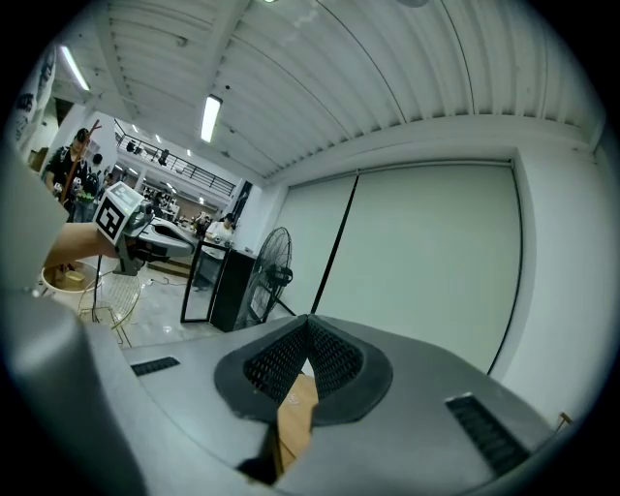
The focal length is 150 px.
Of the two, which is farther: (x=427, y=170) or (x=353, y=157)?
(x=353, y=157)

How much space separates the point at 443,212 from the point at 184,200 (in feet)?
27.75

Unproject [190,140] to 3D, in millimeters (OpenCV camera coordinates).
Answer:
(-2620, -2324, 2257)

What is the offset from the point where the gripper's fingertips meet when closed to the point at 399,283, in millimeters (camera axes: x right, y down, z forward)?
(762, 255, 1000)

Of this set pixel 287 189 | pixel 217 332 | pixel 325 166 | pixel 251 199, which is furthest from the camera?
pixel 251 199

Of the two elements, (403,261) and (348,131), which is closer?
(403,261)

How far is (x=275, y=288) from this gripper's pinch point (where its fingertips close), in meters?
1.12

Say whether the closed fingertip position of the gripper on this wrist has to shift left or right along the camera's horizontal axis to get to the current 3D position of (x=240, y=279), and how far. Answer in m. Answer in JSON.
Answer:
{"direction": "left", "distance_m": 0.795}

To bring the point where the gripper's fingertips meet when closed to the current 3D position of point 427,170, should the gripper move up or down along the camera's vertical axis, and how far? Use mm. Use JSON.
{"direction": "up", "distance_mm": 817}

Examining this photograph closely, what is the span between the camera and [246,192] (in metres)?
5.78

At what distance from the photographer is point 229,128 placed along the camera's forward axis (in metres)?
1.89

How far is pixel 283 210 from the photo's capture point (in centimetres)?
286.4

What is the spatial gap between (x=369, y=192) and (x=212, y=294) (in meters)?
2.23

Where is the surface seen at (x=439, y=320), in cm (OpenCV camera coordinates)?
(95.4, 54.2, 80.6)

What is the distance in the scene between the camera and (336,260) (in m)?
1.64

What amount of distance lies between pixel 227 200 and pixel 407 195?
7.44 m

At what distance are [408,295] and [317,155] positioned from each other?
7.282 feet

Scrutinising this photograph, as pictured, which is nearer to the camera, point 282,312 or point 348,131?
point 348,131

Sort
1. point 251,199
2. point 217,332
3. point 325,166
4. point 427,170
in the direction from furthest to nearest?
point 251,199, point 325,166, point 217,332, point 427,170

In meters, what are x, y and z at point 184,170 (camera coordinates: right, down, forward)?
(-5.798, -3.512, 5.110)

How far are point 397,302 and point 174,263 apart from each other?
381.6 centimetres

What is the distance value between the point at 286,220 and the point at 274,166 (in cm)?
128.3

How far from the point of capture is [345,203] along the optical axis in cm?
178.7

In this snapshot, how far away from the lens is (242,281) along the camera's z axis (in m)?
1.59

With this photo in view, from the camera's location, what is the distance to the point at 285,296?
207.4cm

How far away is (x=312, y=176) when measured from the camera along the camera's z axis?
7.674 ft

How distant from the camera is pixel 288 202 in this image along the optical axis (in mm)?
2819
